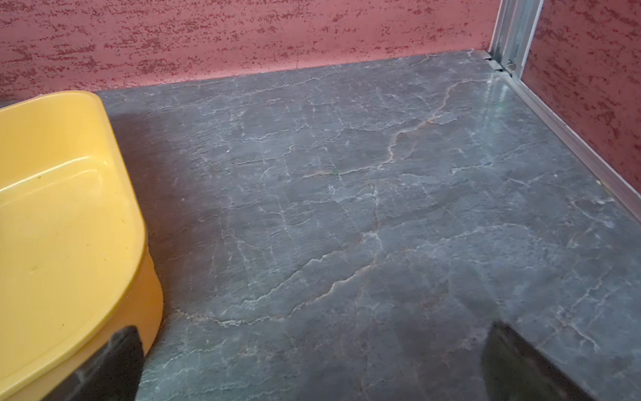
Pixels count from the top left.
Please report the distance between the lens and the point at 432,310.
That's 21.6 cm.
Could you estimate how much farther the point at 324,123 is from the camera than the point at 151,371?
13.9 cm farther.
whats closer to the camera the point at 621,49 or the point at 575,296
Going with the point at 575,296.
The point at 91,87 — depth?
Roughly 45.1 cm from the viewpoint.
In three-dimensional space, how far apart are the point at 575,296 and the point at 621,49?
It comes to 23.9 cm.
